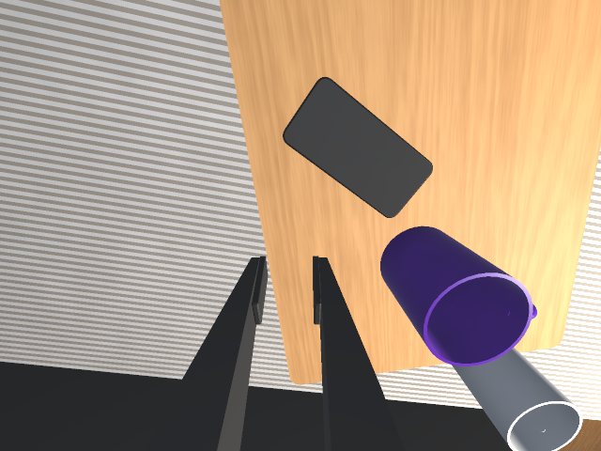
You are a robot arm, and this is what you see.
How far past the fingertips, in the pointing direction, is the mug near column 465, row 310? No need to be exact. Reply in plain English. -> Along the tool axis, the mug near column 465, row 310 sits beyond the tool tip by 4 in.
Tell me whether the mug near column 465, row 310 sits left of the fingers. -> Nope
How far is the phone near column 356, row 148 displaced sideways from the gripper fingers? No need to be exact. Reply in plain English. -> The lateral move that lines the hand up with the phone near column 356, row 148 is 2 in right.
